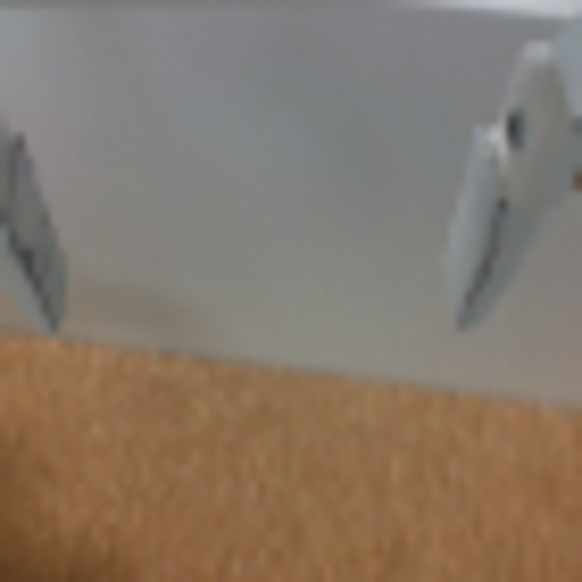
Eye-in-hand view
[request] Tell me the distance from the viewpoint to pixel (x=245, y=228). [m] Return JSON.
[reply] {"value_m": 0.458}
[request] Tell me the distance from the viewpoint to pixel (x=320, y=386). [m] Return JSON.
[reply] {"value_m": 0.515}
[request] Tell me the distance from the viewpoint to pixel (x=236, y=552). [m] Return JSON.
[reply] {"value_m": 0.439}
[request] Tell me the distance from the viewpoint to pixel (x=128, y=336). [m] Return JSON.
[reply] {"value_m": 0.527}
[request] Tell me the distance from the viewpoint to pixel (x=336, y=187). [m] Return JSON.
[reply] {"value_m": 0.430}
